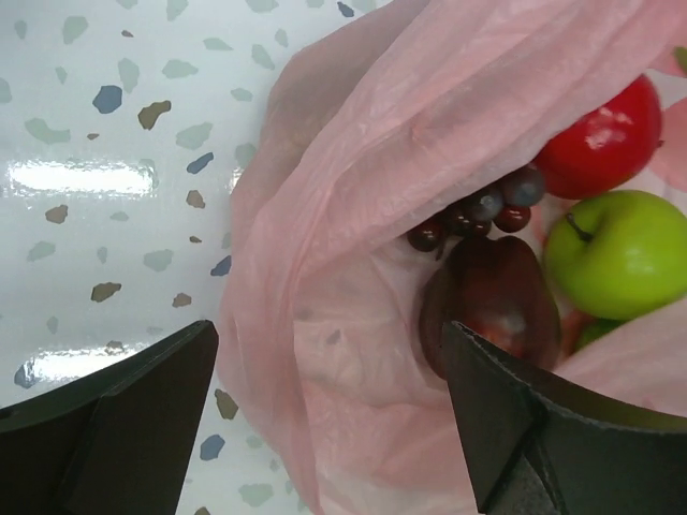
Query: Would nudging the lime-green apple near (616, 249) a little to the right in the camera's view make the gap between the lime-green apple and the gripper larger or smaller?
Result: Larger.
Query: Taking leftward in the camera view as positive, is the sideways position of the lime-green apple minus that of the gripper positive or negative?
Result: Negative.
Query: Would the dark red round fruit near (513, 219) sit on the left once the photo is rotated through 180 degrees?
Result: Yes.
